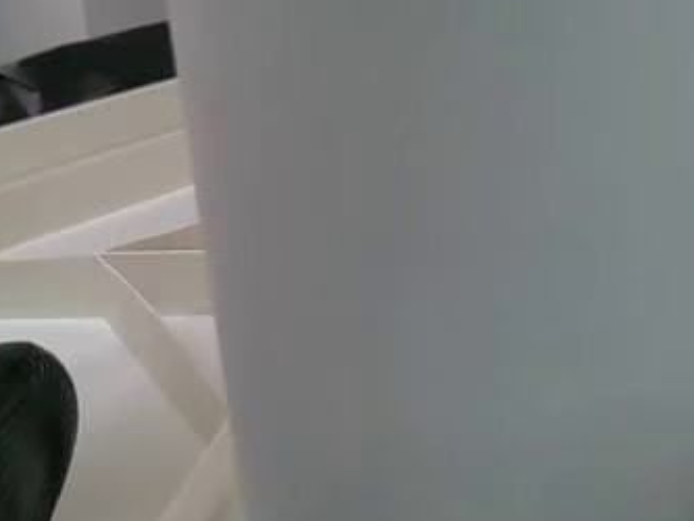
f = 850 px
| pixel (299, 499) distance from viewpoint | 68 millimetres |
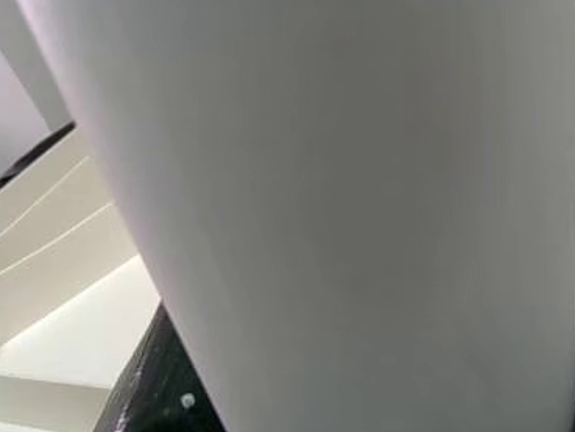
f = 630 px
| pixel (396, 122) distance from viewpoint | 52 millimetres |
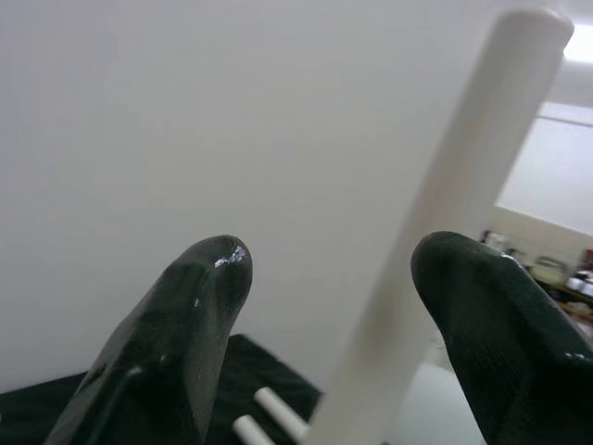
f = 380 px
| pixel (235, 287) distance from viewpoint | 90 millimetres |
